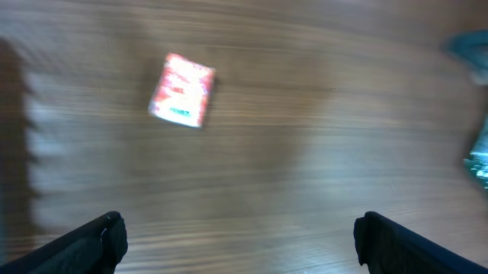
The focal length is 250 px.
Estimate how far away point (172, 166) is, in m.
0.30
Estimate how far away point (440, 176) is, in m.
0.44
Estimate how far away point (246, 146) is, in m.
0.33
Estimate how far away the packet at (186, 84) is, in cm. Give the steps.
Real size ≈ 7.2 cm
Edge pixels: (173, 122), (194, 62)
Size in pixels = √((194 − 173)² + (122 − 62)²) = 64 px
Distance = focal length × real size / size in pixels = 250 × 7.2 / 64 = 28.1 cm
